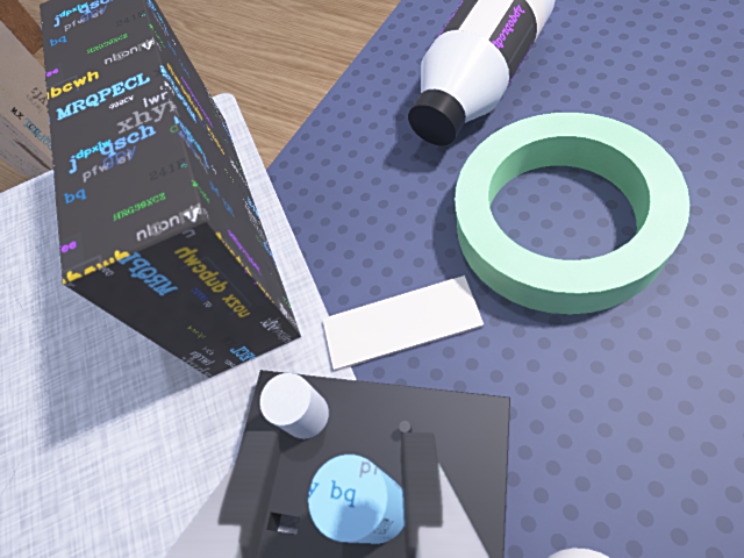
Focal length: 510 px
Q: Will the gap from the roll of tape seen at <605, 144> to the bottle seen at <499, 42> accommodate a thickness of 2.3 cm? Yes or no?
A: no
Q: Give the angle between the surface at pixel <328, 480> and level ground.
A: 0°
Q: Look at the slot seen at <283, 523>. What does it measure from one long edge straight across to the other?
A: 0.7 cm
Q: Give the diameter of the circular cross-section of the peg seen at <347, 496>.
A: 2.6 cm
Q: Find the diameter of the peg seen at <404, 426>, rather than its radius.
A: 0.5 cm
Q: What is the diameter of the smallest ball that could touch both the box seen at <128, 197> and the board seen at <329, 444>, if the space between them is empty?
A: 1.4 cm
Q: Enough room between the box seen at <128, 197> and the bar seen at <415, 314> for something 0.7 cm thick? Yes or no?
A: yes
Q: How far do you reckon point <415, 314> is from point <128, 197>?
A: 14.2 cm
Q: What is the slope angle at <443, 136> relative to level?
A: 90°
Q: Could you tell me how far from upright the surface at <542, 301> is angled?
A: 0°
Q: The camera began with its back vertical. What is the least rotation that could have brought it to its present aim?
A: 60°
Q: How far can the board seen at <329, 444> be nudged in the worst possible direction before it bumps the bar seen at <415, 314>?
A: 0.7 cm
